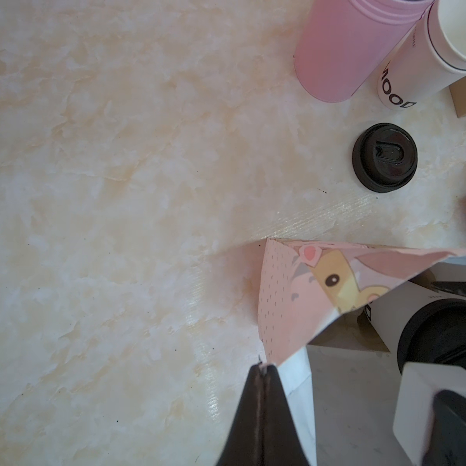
left or right of the jaws: the white cup @ (461, 34)
Answer in a sentence.
=> Horizontally, the white cup @ (461, 34) is offset from the gripper to the right.
Which way is the black lid @ (386, 154) from the hand, and how far along each of the hand's axes? (Unit: cm) Answer in a sentence.
=> The three-part move needed to put the fingertips on the black lid @ (386, 154) is 17.2cm right, 1.3cm up and 29.4cm forward.
by how far is the white cup @ (461, 34) above or below the gripper axis in the wrist cam image
(Unit: cm) Answer in a sentence.
=> In the gripper frame, the vertical correction needed to align with the white cup @ (461, 34) is 13.3cm up.
How much reach is still needed along the approach axis to get level with the white cup @ (461, 34)? (Unit: cm) Answer in a sentence.
=> Projected onto the approach axis, the distance from the fingertips to the white cup @ (461, 34) comes to 25.2cm.
